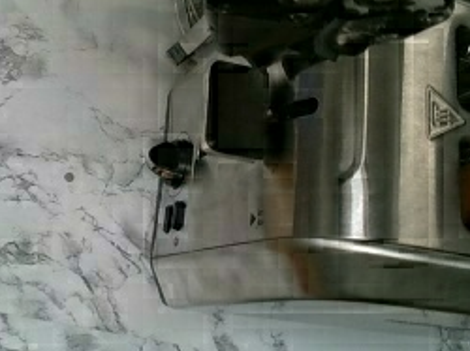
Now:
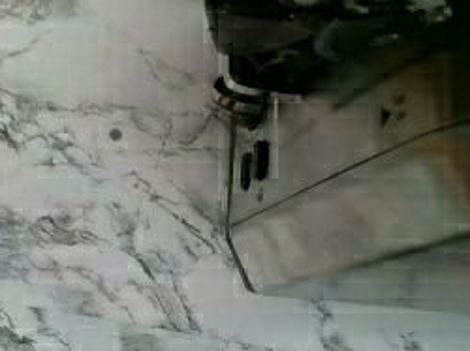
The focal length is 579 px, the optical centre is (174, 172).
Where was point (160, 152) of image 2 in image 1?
[103, 192]
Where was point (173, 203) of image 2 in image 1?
[111, 233]
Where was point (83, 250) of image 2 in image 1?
[40, 269]
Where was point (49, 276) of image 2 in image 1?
[13, 289]
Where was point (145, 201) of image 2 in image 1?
[90, 231]
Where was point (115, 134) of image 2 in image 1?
[69, 176]
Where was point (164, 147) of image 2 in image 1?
[106, 188]
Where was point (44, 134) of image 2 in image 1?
[12, 175]
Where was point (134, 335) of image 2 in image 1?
[76, 334]
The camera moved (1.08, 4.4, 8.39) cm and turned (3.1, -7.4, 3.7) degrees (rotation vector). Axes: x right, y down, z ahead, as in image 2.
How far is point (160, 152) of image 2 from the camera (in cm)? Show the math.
Match in image 1: (103, 192)
Lens distortion: small
Corrected for the turn = (103, 192) rotated by (-3.1, 7.4, -3.7) degrees = (180, 225)
Disparity in y = 225 - 152 = 73 px
Pixels from centre = 225 - 172 = 53 px
Depth = (focal length * move down - pixels from centre * move ahead) / disparity = (579 * 4.4 - 53 * 8.39) / 73 = (2547.6 - 444.67) / 73 = 2102.93 / 73 = 28.8 cm
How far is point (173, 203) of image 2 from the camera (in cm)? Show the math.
Match in image 1: (111, 233)
Lens distortion: small
Corrected for the turn = (111, 233) rotated by (-3.1, 7.4, -3.7) degrees = (191, 266)
Disparity in y = 266 - 203 = 63 px
Pixels from centre = 266 - 172 = 94 px
Depth = (focal length * move down - pixels from centre * move ahead) / disparity = (579 * 4.4 - 94 * 8.39) / 63 = (2547.6 - 788.66) / 63 = 1758.94 / 63 = 27.9 cm
